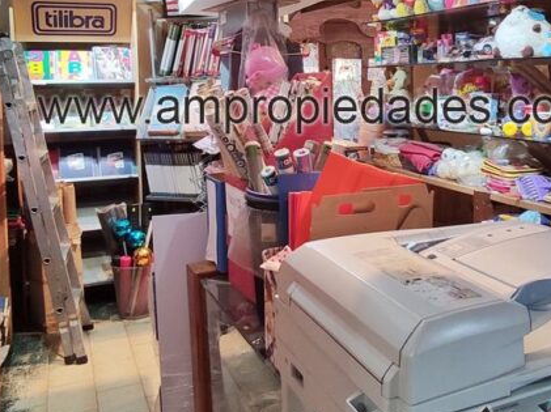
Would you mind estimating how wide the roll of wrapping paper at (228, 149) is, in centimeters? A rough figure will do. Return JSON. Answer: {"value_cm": 5}
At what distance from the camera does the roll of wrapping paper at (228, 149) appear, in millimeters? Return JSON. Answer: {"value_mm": 2047}
